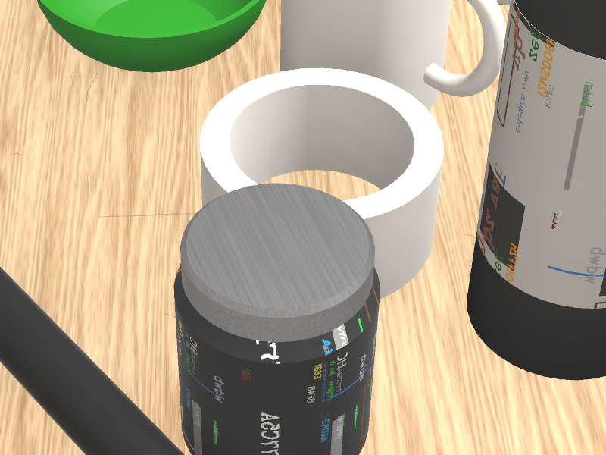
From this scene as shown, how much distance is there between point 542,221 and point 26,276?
0.217m

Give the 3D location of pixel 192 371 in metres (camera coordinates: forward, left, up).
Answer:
(0.465, 0.037, -0.048)

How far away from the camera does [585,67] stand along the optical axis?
1.452ft

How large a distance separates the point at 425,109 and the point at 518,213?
100 millimetres

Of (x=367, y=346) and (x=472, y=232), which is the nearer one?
(x=367, y=346)

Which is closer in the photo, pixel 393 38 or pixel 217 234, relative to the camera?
pixel 217 234

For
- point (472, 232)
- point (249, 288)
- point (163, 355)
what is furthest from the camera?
point (472, 232)

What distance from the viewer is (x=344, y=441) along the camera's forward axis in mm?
483

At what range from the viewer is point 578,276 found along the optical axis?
50.1 centimetres

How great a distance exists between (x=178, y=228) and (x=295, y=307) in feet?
0.573

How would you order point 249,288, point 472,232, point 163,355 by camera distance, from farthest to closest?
point 472,232 > point 163,355 > point 249,288

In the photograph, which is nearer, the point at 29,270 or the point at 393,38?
the point at 29,270

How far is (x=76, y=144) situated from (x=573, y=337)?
24.9cm

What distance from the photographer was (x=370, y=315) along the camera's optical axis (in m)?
0.456

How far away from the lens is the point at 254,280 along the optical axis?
44.0 cm

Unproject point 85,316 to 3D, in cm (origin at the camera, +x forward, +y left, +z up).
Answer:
(55.7, 8.8, -3.6)

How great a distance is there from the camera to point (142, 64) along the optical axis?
2.122 feet

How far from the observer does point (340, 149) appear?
0.617 m

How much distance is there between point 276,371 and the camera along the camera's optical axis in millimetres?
443

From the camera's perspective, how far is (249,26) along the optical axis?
2.176ft

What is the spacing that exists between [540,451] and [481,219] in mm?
90

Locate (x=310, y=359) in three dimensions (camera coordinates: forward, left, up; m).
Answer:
(0.442, -0.003, -0.042)

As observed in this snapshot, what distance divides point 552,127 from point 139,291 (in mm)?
193
